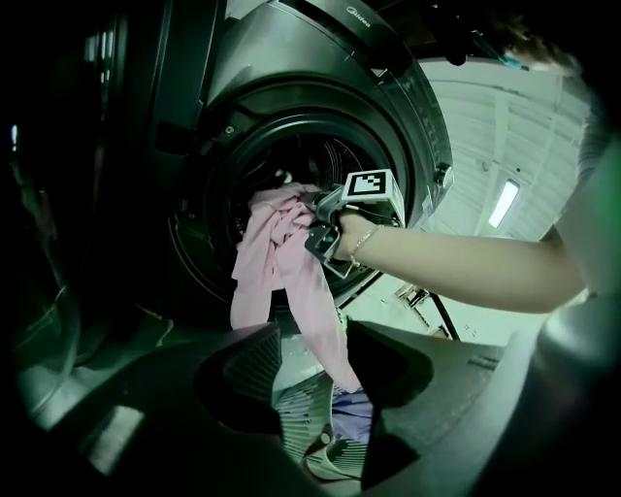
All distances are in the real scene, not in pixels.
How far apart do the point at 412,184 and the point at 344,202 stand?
19.5cm

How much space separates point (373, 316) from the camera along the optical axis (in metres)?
1.909

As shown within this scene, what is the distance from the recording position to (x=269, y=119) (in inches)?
5.59

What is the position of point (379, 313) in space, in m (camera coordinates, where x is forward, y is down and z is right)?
(2.161, 1.019, 1.121)

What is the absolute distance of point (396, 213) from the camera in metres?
0.176

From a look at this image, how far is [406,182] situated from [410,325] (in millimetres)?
3583

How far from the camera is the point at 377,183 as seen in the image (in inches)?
6.93

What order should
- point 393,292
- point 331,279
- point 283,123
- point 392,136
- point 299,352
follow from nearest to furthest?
point 283,123 < point 392,136 < point 331,279 < point 299,352 < point 393,292

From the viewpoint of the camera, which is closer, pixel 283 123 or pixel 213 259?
pixel 283 123

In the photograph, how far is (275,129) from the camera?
152mm

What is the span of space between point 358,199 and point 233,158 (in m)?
0.173

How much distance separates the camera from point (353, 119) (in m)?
0.164

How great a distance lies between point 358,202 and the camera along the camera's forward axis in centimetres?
18.6

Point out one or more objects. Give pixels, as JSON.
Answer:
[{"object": "big dark grey washing machine", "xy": [292, 108]}]

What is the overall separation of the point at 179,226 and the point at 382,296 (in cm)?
336.9

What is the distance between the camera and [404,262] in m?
0.141

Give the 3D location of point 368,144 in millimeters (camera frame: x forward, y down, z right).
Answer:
(194, -171, 91)

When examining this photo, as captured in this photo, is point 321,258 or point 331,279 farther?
point 331,279
